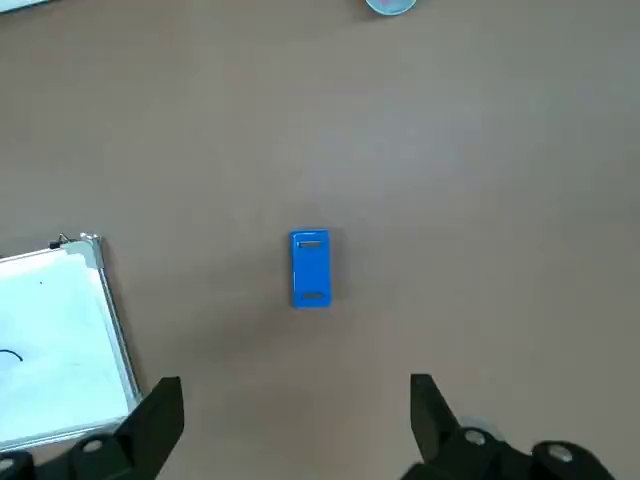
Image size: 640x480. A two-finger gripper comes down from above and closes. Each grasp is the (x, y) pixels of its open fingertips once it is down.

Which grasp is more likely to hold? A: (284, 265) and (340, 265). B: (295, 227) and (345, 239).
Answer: A

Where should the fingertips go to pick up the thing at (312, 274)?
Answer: [[287, 266], [337, 266]]

